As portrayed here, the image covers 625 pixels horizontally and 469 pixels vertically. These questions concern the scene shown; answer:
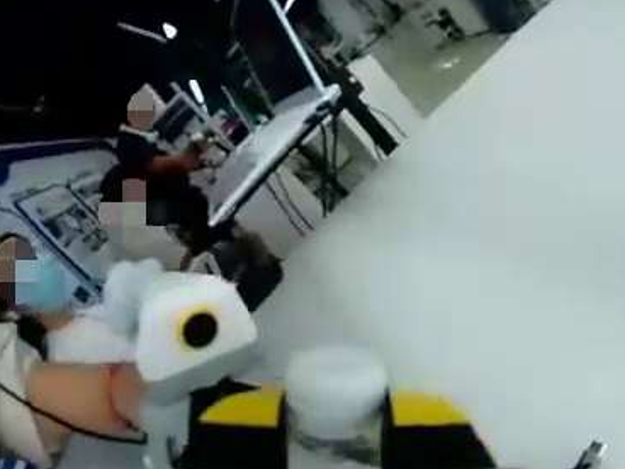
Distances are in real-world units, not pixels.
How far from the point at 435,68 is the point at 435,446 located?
13.580 ft

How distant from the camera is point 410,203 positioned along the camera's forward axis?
42.3cm

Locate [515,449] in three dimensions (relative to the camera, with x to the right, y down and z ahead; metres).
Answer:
(0.111, 0.121, 0.148)

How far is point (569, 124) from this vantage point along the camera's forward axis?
0.29 m

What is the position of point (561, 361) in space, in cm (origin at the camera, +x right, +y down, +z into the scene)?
(14.6, 7.6, 16.4)

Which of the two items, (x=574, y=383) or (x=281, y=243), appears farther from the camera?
(x=281, y=243)

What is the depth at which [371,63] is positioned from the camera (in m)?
1.77

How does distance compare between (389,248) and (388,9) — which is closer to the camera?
(389,248)

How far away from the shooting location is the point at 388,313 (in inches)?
12.36

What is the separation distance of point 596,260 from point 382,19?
5676 mm

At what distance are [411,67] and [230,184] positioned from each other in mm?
4494

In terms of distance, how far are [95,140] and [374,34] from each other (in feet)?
15.70

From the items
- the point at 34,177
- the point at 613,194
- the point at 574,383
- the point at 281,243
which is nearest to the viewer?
the point at 574,383

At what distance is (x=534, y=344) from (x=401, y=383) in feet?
0.34

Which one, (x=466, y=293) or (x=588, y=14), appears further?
(x=588, y=14)

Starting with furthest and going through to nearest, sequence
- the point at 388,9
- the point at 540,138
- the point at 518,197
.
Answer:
the point at 388,9 > the point at 540,138 > the point at 518,197

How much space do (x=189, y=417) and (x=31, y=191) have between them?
10.665ft

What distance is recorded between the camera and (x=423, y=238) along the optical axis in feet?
1.16

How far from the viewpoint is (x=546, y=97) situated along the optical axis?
13.95 inches

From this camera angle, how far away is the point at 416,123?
6.317ft

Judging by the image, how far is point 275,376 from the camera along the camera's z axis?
36.2 centimetres

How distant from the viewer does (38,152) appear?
9.847ft

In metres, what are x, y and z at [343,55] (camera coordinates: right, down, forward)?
(0.472, -2.858, 5.159)
